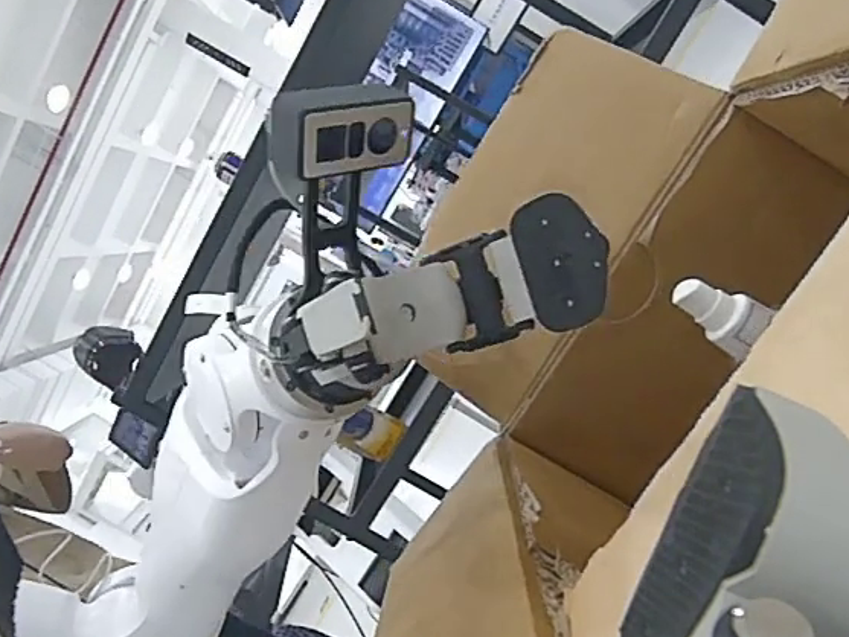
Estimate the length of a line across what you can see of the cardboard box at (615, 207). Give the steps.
Real size: about 17.7 cm
Edge pixels: (493, 125), (740, 290)
Size in pixels = sqrt((740 - 493)^2 + (290 - 125)^2) = 297 px
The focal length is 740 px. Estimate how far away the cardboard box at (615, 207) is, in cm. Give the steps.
Depth = focal length * real size / size in pixels = 740 * 17.7 / 297 = 44.1 cm
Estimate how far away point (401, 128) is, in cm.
36.7
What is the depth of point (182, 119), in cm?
579.2
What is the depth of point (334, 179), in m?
0.384
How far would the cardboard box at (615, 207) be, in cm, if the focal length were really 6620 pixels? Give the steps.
Depth = focal length * real size / size in pixels = 6620 * 17.7 / 297 = 394.5 cm
